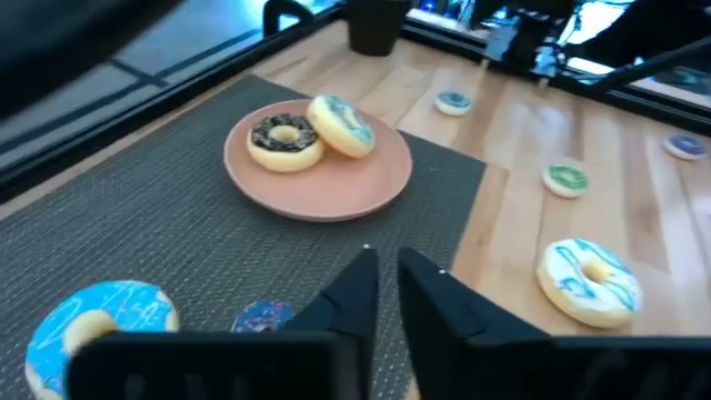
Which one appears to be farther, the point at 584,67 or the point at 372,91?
the point at 584,67

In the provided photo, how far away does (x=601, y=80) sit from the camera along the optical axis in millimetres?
601

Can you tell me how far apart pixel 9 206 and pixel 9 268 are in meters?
0.072

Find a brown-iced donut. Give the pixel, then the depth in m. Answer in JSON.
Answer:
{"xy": [283, 141], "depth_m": 0.370}

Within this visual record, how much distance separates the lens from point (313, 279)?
0.300 meters

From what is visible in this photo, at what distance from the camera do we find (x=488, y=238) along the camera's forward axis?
0.359 meters

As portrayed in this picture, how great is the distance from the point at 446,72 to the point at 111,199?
0.520 metres

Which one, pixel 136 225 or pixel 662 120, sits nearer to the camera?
pixel 136 225

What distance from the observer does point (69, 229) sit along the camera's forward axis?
0.992ft

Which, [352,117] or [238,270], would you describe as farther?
[352,117]

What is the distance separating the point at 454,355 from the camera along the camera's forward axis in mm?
61

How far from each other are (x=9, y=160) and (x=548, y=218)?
1.764 ft

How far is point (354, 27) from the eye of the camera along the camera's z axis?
59.7cm

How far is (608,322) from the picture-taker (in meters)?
0.288

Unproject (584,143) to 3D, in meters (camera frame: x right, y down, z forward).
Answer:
(0.324, -0.086, 0.510)

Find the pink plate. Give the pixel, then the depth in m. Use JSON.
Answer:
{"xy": [322, 195], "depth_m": 0.360}

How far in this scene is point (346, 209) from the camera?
350 millimetres

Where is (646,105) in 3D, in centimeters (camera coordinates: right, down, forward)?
(47.7, -16.4, 59.0)

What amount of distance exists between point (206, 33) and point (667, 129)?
104.99 inches

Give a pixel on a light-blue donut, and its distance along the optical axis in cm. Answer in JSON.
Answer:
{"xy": [98, 322], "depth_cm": 22.9}
